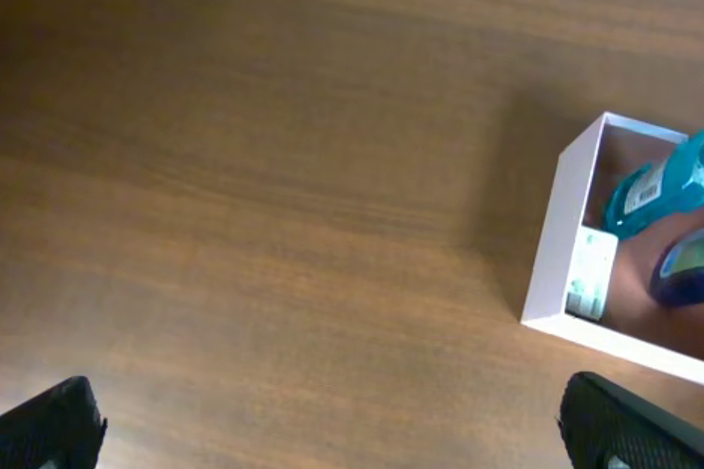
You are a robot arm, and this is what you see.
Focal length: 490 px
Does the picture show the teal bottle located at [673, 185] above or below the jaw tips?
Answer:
Above.
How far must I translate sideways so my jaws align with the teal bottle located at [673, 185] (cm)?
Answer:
Right 26.9 centimetres.
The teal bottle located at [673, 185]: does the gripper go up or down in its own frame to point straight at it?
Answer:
Down.
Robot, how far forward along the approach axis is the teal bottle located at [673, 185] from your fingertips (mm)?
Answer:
294 millimetres.
